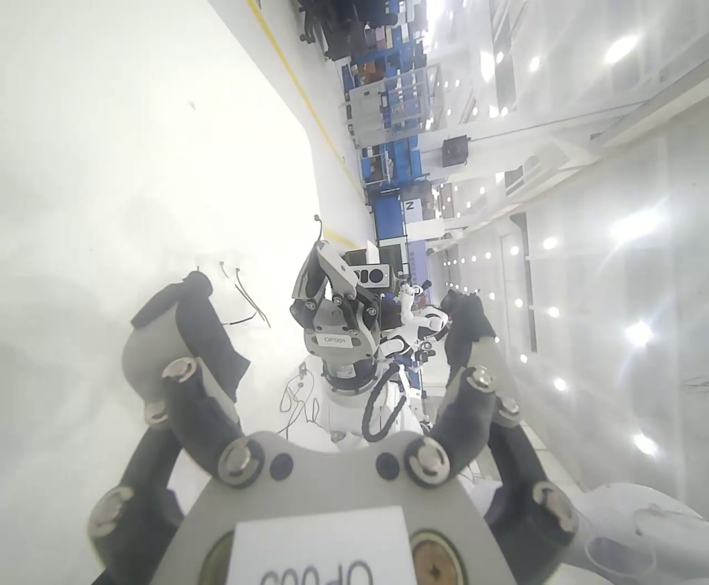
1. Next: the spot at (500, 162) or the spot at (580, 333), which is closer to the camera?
The spot at (580, 333).
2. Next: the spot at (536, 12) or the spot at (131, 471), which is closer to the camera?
The spot at (131, 471).
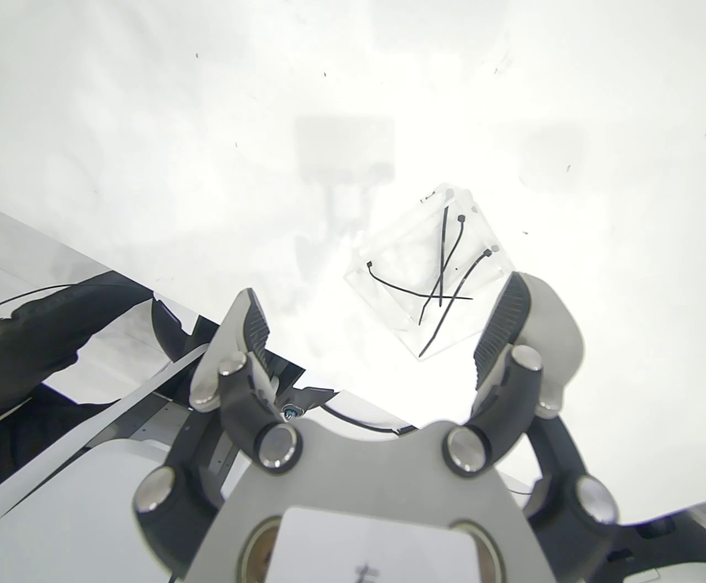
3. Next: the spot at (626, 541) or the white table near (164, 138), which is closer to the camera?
The white table near (164, 138).
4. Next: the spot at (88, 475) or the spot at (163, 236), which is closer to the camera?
The spot at (163, 236).
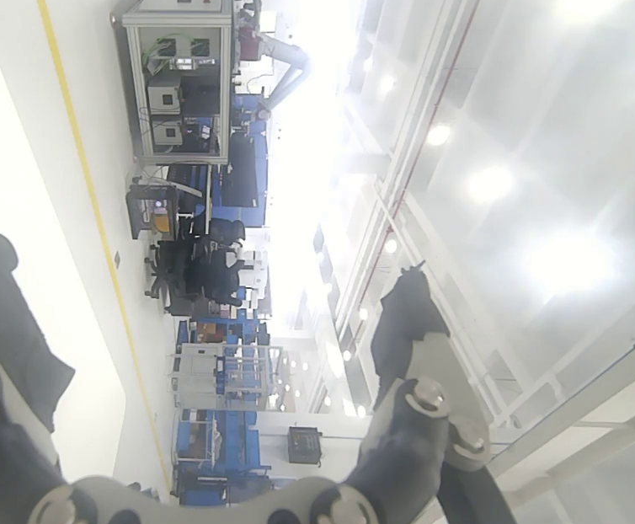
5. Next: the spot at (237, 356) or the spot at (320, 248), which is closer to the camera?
The spot at (237, 356).
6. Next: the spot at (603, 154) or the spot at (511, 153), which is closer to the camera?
The spot at (603, 154).
